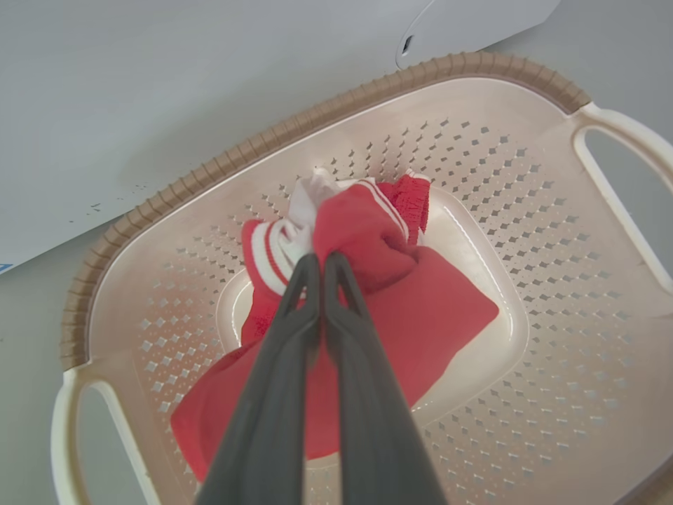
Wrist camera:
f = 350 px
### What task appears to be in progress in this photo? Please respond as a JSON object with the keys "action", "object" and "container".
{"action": "picking up or placing", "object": "red and white fabric", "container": "laundry basket"}

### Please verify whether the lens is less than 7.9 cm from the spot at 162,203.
nope

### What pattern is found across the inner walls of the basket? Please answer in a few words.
Rows of small perforated holes

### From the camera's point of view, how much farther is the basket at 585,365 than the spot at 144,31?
9.1 cm

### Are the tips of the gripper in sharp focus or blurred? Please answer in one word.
Blurred

